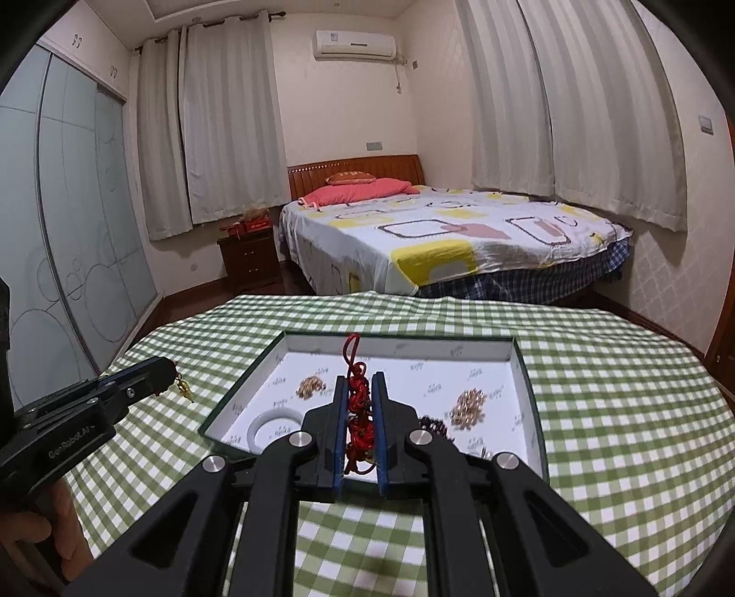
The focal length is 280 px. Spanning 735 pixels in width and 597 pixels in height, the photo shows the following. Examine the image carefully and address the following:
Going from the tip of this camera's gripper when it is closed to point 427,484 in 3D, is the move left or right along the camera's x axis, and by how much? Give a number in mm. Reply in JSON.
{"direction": "right", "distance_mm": 17}

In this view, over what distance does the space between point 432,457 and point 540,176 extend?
189.3cm

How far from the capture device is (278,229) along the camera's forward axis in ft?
7.843

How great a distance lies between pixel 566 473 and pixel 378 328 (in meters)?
0.339

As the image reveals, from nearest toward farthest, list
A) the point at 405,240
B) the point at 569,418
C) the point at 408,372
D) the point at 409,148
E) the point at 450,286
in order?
the point at 569,418 < the point at 408,372 < the point at 450,286 < the point at 405,240 < the point at 409,148

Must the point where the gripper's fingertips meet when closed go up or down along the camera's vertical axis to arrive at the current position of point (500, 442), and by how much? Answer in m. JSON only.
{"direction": "down", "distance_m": 0.088}

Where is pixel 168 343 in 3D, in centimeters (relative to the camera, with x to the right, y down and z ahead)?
(-41.0, 6.1, 50.8)

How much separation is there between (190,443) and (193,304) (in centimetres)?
223.4

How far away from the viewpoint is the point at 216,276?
7.898ft

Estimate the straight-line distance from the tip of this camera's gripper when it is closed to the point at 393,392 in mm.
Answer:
202

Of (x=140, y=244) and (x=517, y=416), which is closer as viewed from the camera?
(x=517, y=416)

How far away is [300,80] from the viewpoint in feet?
6.349

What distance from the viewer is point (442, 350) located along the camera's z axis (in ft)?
1.167

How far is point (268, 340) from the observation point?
1.538 feet

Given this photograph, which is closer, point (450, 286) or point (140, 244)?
point (450, 286)

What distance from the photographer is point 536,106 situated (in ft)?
3.564

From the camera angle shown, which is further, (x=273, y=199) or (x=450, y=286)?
(x=273, y=199)

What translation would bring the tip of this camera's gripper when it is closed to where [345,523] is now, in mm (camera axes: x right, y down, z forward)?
(-11, 134, 56)

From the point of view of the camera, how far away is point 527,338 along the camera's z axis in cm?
35.8

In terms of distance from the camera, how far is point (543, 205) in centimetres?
126.6

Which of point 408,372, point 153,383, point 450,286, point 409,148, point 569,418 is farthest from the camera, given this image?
point 409,148

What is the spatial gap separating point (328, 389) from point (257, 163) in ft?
7.866

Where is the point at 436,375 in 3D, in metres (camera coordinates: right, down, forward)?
(0.097, 0.075, 0.334)

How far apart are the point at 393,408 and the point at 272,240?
2.256 metres

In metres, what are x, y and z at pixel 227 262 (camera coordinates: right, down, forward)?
(-1.048, -0.422, 2.073)

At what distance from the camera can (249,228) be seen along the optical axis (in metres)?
2.086

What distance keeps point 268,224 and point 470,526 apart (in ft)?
7.679
